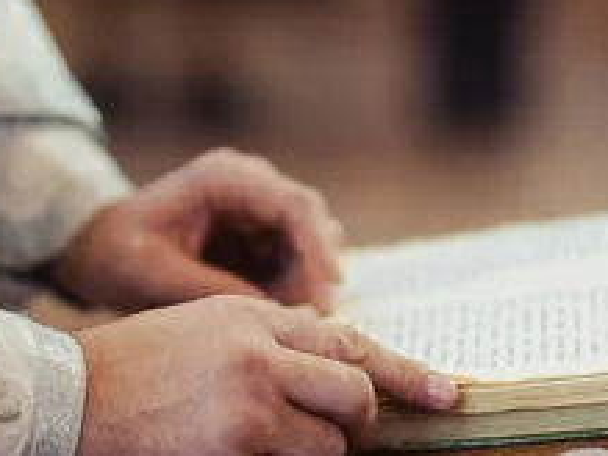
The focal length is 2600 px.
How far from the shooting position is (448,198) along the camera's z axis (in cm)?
346

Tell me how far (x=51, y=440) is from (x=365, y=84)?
3.42 meters

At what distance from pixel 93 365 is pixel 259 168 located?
272 mm

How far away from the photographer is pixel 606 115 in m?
3.95

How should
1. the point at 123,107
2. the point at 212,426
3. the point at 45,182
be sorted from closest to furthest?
the point at 212,426 → the point at 45,182 → the point at 123,107

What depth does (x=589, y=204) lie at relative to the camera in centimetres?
326

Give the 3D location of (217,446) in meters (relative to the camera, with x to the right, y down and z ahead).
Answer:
(-0.03, 0.08, 0.90)

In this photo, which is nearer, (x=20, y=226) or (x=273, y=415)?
(x=273, y=415)

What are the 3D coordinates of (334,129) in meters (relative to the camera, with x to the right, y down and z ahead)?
(0.05, -0.15, 3.95)

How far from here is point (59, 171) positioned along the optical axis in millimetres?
1214

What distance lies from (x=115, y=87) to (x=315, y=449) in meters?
3.24

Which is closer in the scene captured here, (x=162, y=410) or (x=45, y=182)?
(x=162, y=410)

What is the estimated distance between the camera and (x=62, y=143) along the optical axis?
4.04 ft

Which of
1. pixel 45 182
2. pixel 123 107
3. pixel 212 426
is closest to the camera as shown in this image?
pixel 212 426

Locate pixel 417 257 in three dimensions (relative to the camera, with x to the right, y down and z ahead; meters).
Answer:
(0.05, 0.01, 1.22)

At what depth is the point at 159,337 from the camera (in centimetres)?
92

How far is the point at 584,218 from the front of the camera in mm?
1276

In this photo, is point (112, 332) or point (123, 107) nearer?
point (112, 332)

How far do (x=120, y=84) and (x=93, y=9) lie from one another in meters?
0.34

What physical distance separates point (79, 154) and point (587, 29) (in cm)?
352

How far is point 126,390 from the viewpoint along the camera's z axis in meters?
0.91

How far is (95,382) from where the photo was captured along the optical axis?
92 cm

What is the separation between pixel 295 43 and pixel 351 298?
3525 mm
